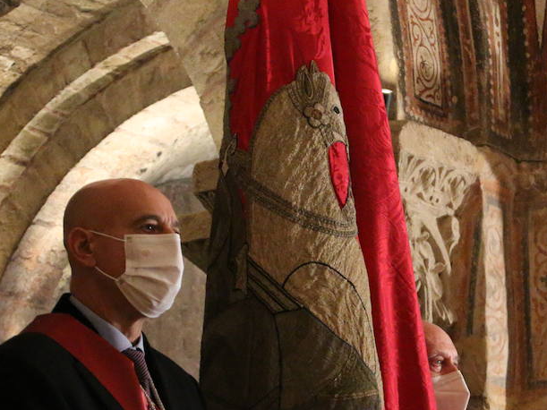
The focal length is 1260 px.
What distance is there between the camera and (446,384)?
3.03 m

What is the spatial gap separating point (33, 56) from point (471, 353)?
14.8 ft

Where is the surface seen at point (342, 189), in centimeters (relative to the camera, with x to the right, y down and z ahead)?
(13, -3, 237)

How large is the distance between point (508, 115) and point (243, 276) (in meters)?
2.78

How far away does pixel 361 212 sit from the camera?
2.49 m

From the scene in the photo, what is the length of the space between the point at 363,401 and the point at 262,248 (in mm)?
331

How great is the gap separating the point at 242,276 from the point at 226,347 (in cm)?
13

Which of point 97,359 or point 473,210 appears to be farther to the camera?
point 473,210

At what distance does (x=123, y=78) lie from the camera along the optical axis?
8.09 meters

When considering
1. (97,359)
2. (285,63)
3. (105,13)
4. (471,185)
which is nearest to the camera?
(97,359)

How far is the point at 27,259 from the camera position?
851 centimetres

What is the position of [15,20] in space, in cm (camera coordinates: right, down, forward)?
(-154, -111, 772)

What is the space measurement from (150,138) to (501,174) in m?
4.02

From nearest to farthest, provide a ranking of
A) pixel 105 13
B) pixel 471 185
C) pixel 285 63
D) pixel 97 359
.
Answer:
pixel 97 359, pixel 285 63, pixel 471 185, pixel 105 13

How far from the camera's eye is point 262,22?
2466mm

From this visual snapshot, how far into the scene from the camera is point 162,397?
2.17m

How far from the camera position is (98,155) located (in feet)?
27.1

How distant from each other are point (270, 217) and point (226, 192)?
0.13 metres

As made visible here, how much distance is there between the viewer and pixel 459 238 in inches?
181

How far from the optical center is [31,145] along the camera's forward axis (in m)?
8.33

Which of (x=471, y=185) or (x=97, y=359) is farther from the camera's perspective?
(x=471, y=185)

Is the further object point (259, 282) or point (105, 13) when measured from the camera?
point (105, 13)

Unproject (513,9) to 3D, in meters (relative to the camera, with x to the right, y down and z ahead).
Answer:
(0.95, -0.77, 4.93)
